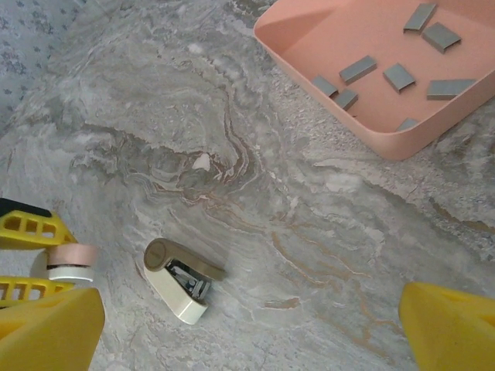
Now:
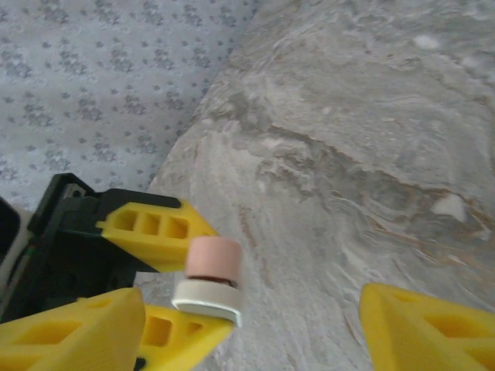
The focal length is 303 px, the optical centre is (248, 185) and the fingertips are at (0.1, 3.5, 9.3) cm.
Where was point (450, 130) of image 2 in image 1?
[205, 109]
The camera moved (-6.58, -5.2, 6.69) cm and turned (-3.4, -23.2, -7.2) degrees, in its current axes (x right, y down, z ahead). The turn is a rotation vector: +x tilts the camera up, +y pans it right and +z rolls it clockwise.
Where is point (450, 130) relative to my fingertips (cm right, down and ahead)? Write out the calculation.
Same point in image 1: (205, 109)
Lens distortion: small
Without the rotation = (205, 109) rotated by (3.4, 23.2, 7.2) degrees = (342, 90)
Parallax in x = 342 - 450 = -108 px
Pixels from centre = 342 - 248 = 94 px
Depth = (focal length · move right - pixels from centre · move ahead) / parallax = (303 · (-6.58) - 94 · 6.69) / (-108) = (-1993.74 - 628.86) / (-108) = -2622.6 / (-108) = 24.3 cm
Right of the camera ≈ 16.4 cm
Down from the camera ≈ -4.5 cm
Offset = (right, down, depth) - fingertips = (16.4, -4.5, 24.3) - (0.1, 3.5, 9.3) = (16.3, -8.0, 15.0) cm
Would closing now pinch that exact spot? no
